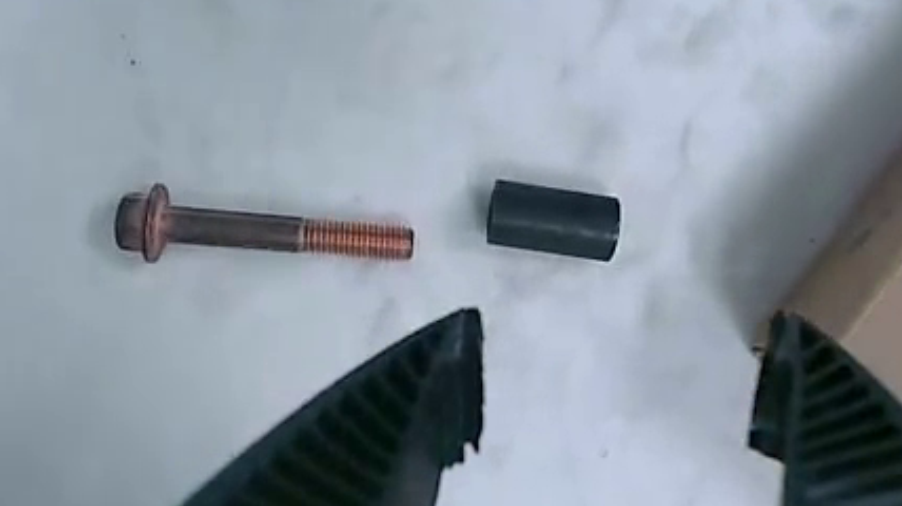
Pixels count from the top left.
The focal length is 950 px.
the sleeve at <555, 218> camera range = 0.249 m
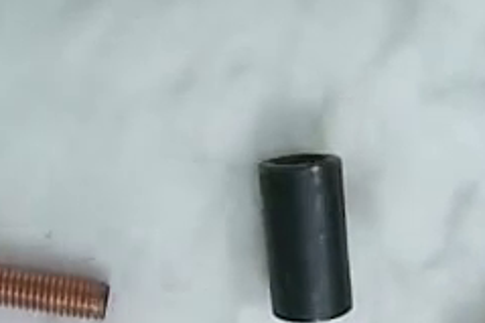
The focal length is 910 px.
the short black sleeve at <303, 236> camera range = 0.189 m
